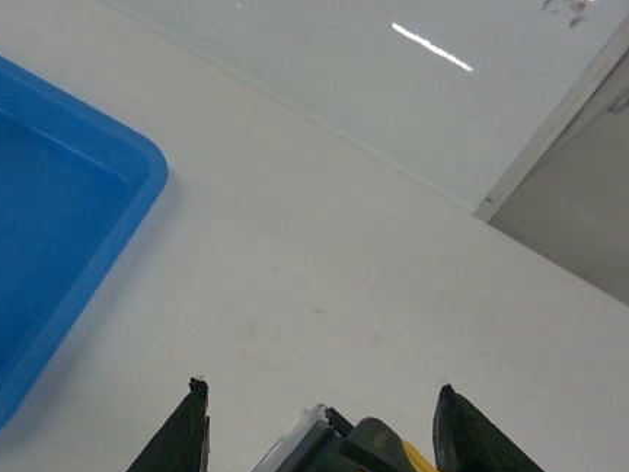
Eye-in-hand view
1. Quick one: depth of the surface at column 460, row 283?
It's roughly 55.0 centimetres from the lens.
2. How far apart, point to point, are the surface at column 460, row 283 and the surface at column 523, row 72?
20.7 centimetres
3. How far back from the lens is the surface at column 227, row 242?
Approximately 45.5 centimetres.
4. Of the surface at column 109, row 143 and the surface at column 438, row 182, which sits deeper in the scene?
That's the surface at column 438, row 182.
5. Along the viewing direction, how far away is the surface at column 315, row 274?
Looks like 47.7 centimetres.
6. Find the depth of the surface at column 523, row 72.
Approximately 57.1 centimetres.
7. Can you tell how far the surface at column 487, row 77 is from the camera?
About 57.5 centimetres from the camera.
